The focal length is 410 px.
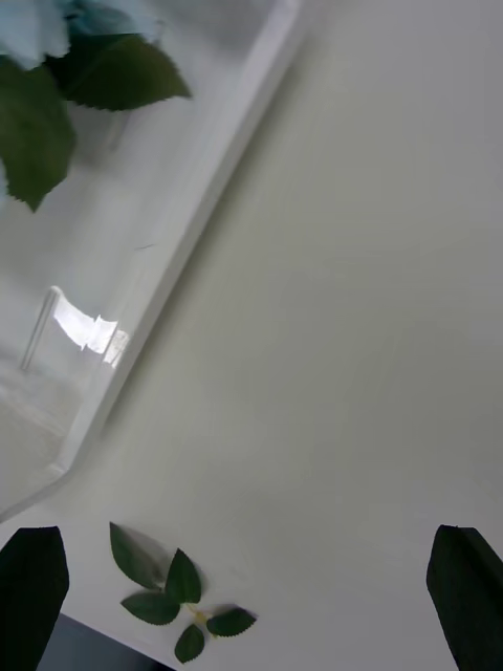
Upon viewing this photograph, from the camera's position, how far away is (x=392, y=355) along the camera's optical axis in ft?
0.91

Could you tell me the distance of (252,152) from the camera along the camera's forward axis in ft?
0.82

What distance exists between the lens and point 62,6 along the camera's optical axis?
0.20m

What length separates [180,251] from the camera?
27.2 centimetres

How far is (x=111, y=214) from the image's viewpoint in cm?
26.5

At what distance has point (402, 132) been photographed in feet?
0.77

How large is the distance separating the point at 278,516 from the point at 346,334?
0.537 feet

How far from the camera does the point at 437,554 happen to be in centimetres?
9.9

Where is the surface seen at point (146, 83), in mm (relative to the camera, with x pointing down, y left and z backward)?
(-143, 58, -230)

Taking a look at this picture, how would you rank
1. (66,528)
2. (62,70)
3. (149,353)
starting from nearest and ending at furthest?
(62,70) → (149,353) → (66,528)

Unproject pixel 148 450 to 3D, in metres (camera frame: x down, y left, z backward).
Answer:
(0.092, 0.081, -0.330)

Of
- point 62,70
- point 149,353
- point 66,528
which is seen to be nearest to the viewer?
point 62,70

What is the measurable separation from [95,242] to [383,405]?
0.23m

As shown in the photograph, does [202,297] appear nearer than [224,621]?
Yes

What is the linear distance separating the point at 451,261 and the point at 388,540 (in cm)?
22.3

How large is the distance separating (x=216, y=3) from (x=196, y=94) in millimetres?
45

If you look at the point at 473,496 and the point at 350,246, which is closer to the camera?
the point at 350,246

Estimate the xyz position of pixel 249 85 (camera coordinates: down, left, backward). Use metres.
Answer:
(-0.144, 0.000, -0.234)

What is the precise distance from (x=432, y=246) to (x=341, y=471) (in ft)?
0.57

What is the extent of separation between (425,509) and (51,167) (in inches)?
13.51

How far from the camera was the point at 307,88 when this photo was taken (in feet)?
0.77

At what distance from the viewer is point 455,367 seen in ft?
0.90

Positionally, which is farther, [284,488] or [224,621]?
[224,621]
